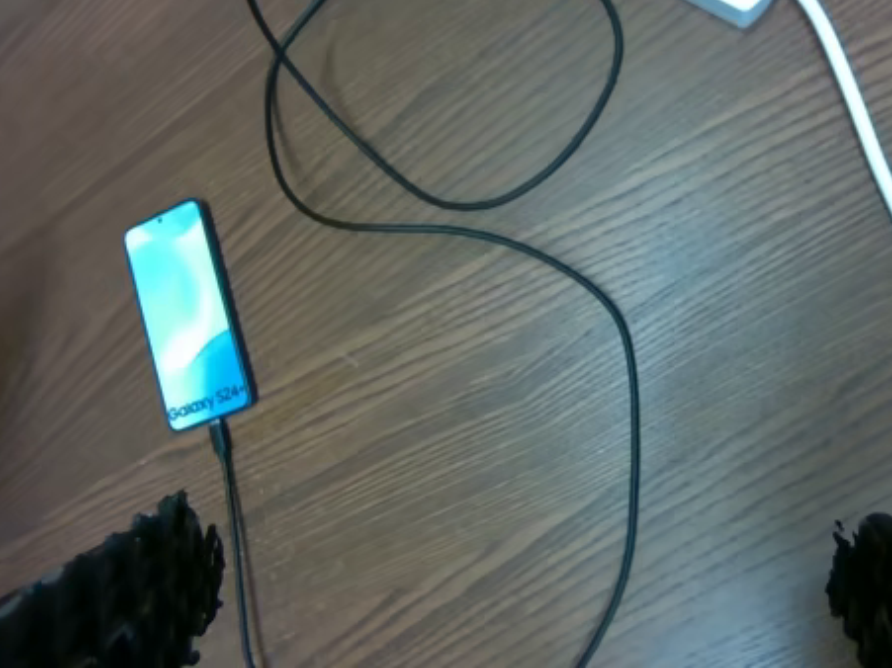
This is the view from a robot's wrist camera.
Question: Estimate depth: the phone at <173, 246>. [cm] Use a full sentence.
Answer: From the viewpoint of this photo, the phone at <173, 246> is 46.4 cm away.

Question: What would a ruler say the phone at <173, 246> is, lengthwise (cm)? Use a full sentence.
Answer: The longest visible dimension of the phone at <173, 246> is 15.5 cm.

